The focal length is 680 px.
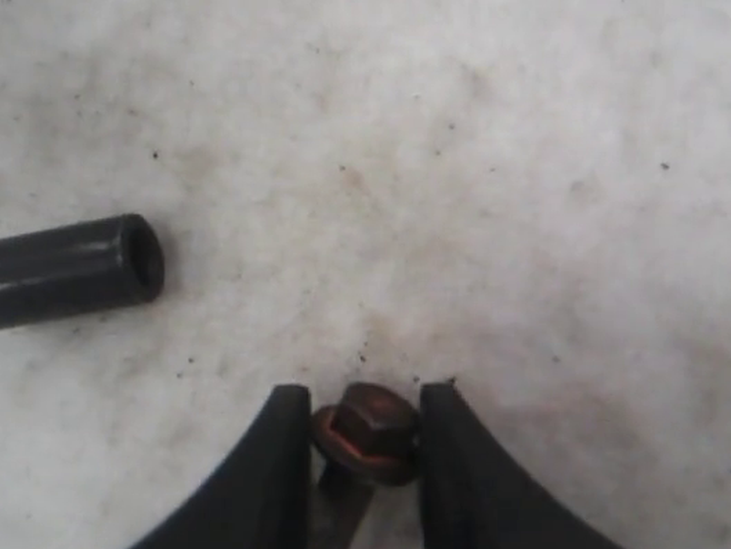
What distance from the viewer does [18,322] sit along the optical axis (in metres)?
0.131

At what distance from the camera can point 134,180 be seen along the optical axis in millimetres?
138

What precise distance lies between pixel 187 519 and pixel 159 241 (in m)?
0.073

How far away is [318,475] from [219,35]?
3.44 inches

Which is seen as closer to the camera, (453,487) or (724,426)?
(453,487)

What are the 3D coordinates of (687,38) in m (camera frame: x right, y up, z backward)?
(0.059, 0.044, -0.124)

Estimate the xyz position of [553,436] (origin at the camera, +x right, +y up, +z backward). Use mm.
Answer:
(36, -31, -131)

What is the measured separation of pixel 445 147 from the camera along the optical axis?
13.0 centimetres

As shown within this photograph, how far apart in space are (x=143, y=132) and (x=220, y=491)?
0.082 metres

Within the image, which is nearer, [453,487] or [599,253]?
[453,487]

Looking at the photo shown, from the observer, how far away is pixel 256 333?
0.448 ft

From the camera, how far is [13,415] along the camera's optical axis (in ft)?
0.471

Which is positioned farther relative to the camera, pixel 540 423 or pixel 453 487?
pixel 540 423

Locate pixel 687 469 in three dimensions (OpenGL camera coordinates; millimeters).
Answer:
(59, -36, -128)

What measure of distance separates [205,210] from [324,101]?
0.032m

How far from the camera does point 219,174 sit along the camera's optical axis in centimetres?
13.6

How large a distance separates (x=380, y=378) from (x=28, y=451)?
0.075m

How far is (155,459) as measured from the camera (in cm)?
14.0

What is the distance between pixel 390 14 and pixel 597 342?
7.4 centimetres

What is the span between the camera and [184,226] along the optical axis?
0.137 metres

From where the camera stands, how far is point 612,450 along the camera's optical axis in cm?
12.9
